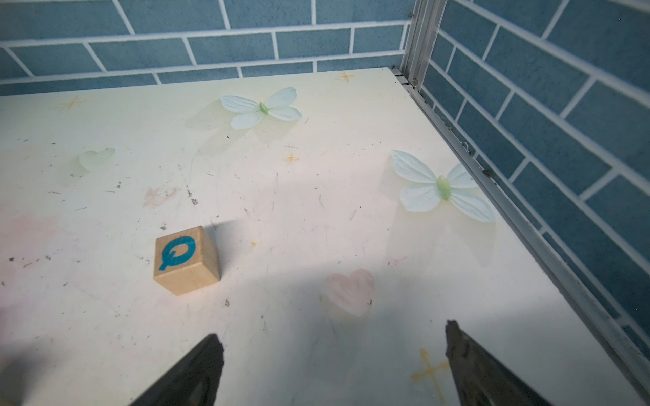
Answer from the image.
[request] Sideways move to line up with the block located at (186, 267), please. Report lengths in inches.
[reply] left: 3.6 inches
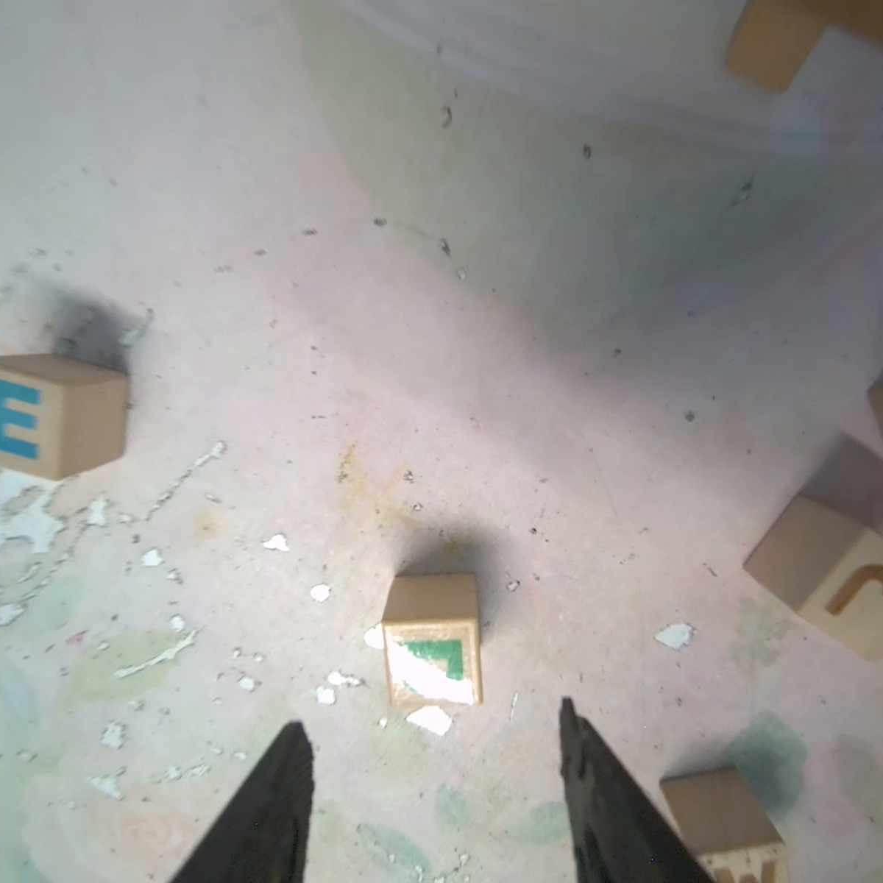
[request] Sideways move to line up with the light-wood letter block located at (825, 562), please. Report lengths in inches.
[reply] right: 4.6 inches
